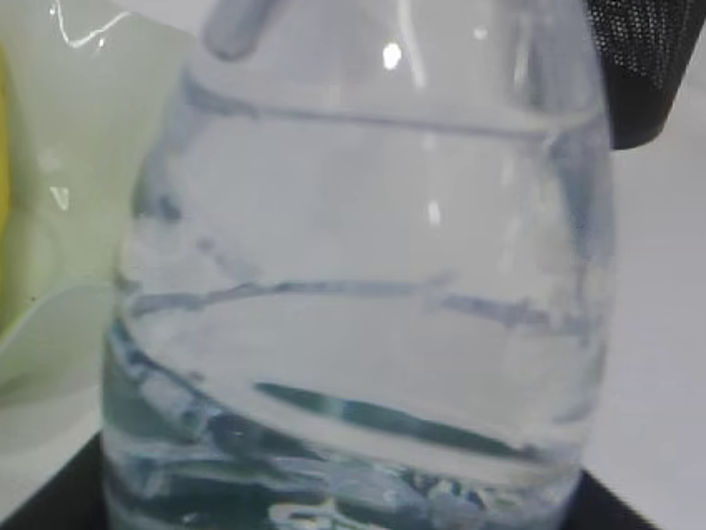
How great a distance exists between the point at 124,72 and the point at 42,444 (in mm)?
140

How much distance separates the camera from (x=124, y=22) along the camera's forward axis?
29.4 cm

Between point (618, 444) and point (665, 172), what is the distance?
0.16 metres

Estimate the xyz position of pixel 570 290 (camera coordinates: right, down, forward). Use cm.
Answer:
(7.5, 0.9, 28.8)

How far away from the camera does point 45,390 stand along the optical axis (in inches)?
8.76

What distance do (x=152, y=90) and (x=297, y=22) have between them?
173 mm

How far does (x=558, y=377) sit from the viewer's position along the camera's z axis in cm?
25.5

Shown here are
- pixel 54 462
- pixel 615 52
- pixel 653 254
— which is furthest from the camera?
pixel 615 52

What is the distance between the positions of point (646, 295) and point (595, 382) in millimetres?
49

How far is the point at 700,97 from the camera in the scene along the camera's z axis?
0.41 m

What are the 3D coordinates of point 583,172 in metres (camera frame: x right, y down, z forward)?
(0.096, -0.038, 0.348)

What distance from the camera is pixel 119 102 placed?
28.9cm

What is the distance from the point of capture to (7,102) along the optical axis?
0.28 metres

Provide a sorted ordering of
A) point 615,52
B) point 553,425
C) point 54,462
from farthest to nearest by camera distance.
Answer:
point 615,52
point 553,425
point 54,462

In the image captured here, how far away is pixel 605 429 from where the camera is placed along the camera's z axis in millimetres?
236

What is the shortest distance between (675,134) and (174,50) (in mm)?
229

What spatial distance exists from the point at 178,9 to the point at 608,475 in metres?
0.32

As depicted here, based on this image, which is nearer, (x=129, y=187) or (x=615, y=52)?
(x=129, y=187)

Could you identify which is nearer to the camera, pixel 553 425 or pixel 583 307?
pixel 553 425

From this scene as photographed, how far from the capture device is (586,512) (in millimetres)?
92

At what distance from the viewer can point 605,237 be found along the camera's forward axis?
0.31 m

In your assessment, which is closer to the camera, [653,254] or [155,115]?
[155,115]

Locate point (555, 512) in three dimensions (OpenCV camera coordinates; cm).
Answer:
(2.3, 2.8, 9.5)
